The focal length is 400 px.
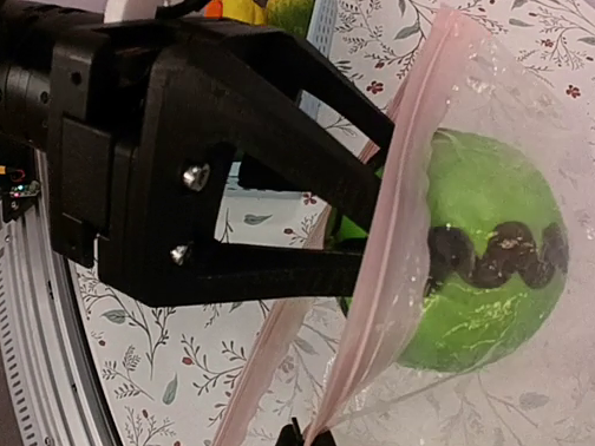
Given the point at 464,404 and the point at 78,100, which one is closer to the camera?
the point at 78,100

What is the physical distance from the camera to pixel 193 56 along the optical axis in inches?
2.87

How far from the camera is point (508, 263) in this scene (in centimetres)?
12.7

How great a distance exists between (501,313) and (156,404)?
31.5cm

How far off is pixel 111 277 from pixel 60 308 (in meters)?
0.377

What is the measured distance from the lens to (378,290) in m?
0.100

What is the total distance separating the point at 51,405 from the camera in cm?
35.2

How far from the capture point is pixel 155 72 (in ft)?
0.228

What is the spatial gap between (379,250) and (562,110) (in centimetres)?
35.3

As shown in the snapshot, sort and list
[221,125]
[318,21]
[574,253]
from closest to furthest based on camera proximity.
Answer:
[221,125] < [574,253] < [318,21]

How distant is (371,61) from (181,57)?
0.372 metres

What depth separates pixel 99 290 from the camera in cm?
38.6

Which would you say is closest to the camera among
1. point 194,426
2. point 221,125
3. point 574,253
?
point 221,125

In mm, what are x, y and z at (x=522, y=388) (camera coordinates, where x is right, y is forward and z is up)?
(175, 261, -128)

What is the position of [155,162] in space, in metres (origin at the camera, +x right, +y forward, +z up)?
(-0.029, 0.078, 0.012)

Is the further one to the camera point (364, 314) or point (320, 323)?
point (320, 323)

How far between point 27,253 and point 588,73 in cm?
69.4

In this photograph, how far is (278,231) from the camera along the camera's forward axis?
358mm

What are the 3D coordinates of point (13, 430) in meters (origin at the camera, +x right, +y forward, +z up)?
(-0.341, 0.353, -0.245)

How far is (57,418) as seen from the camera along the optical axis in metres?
0.346

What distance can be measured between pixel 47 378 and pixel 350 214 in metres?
0.432

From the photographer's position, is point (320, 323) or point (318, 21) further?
point (318, 21)

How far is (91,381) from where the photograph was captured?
0.352 metres
